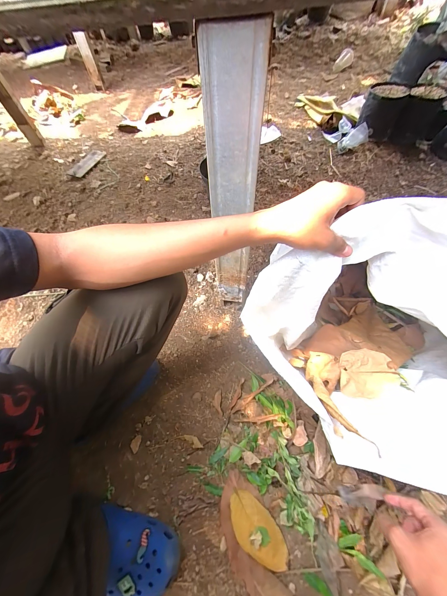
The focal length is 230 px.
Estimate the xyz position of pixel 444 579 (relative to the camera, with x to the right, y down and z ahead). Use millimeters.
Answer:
(214, 273, 224)

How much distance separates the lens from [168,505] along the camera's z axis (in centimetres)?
43.5

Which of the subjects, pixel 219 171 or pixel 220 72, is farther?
pixel 219 171

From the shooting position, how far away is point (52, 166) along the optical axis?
117.4cm

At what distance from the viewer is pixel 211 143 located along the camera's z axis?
30.5cm

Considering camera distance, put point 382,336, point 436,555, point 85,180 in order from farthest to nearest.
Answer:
point 85,180 → point 382,336 → point 436,555

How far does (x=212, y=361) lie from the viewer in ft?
1.94

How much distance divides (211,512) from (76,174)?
140.8cm

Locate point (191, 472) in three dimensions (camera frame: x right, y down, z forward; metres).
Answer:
(-0.069, 0.368, 0.465)

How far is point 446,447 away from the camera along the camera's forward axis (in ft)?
1.11

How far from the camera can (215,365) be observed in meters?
0.59

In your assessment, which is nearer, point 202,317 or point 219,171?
point 219,171

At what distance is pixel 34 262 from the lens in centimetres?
20.2

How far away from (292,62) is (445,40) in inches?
41.20

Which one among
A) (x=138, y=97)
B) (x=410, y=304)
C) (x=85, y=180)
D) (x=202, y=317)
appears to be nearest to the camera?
(x=410, y=304)

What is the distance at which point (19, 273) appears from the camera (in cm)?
19.9

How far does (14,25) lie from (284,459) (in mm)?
727

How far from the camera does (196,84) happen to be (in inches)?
67.46

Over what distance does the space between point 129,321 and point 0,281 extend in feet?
0.41

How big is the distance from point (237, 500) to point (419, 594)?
0.950 ft

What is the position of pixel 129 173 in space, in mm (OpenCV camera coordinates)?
(-466, -612, 1097)

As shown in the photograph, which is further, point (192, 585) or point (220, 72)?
point (192, 585)

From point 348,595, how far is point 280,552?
4.78 inches
